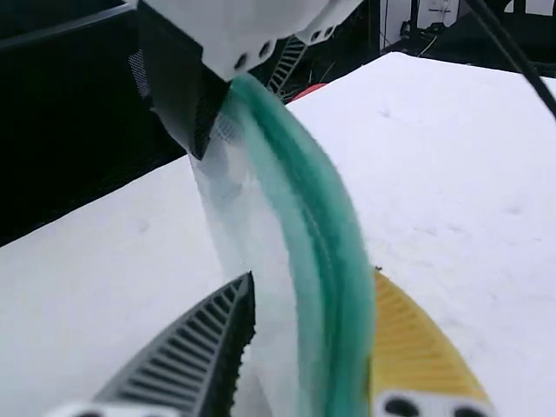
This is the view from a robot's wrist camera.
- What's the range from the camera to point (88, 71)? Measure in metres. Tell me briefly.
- In camera coordinates, point (88, 71) has a depth of 0.592 metres.
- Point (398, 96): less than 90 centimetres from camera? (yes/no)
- yes
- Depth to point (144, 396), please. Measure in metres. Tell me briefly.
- From where the picture was taken, point (144, 396) is about 0.083 metres away.
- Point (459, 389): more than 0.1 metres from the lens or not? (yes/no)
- no
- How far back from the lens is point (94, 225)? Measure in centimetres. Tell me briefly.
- In camera coordinates, point (94, 225) has a depth of 48.2 centimetres.
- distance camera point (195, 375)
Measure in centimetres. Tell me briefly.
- The estimated depth of point (195, 375) from the camera is 9.0 centimetres.
